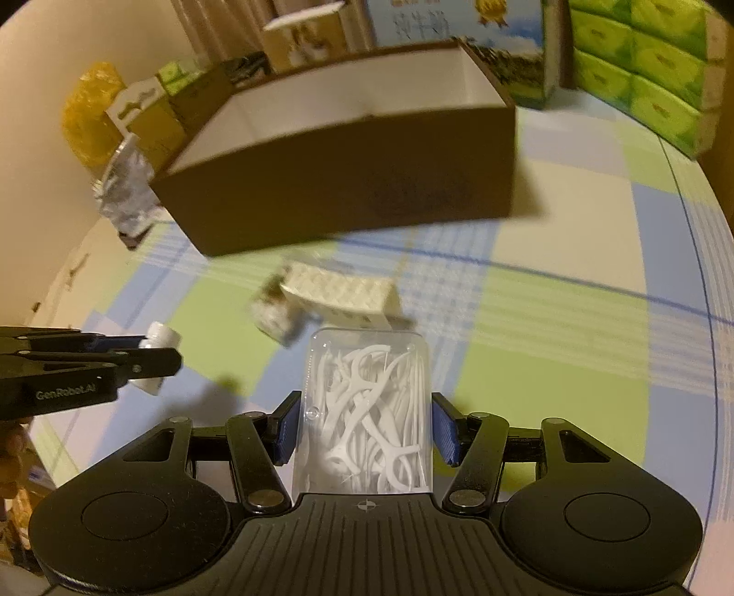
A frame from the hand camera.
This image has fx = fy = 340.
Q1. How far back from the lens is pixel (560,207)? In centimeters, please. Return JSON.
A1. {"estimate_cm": 29.1}

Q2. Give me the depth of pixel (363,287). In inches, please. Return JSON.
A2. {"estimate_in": 9.3}

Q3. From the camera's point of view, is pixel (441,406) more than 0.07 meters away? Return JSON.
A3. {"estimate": true}

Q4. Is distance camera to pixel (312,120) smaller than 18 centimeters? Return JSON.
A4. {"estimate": false}

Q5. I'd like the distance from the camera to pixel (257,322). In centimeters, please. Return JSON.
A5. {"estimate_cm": 27.4}

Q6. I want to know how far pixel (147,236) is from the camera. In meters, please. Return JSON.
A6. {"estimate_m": 0.447}

